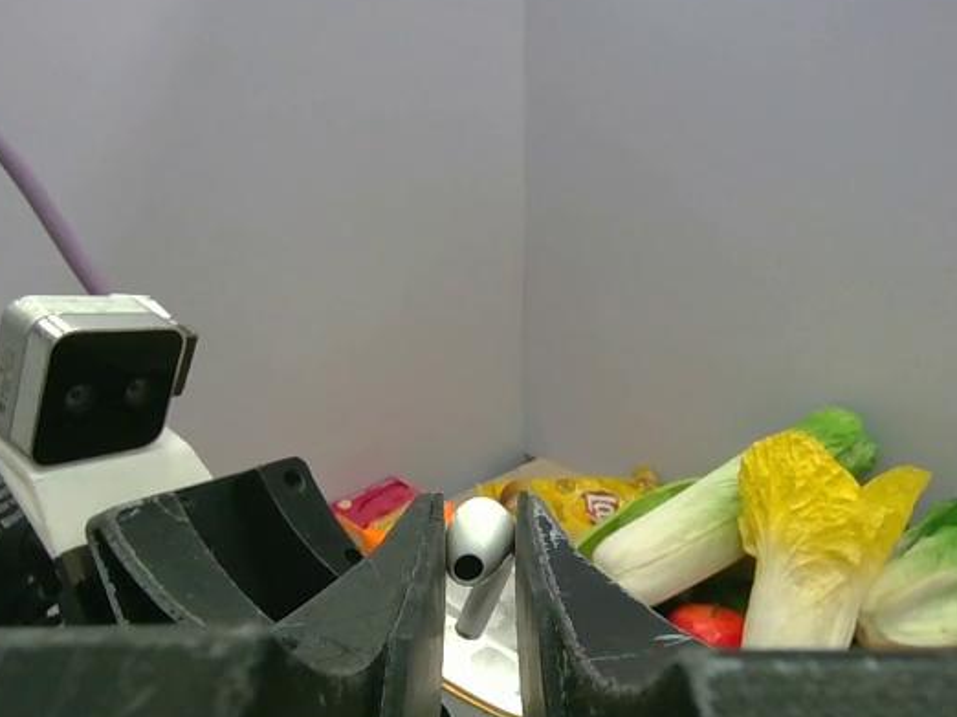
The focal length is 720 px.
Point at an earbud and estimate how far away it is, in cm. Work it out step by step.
Location: (479, 545)
Endpoints: (480, 497), (480, 582)
Size in the image = 582 − 497 = 85 px
Physical size ≈ 1.7 cm
Distance from the camera = focal length × physical size ÷ size in the image = 720 × 1.7 ÷ 85 = 14.4 cm
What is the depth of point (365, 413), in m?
0.89
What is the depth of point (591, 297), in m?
0.92
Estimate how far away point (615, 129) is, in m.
0.82
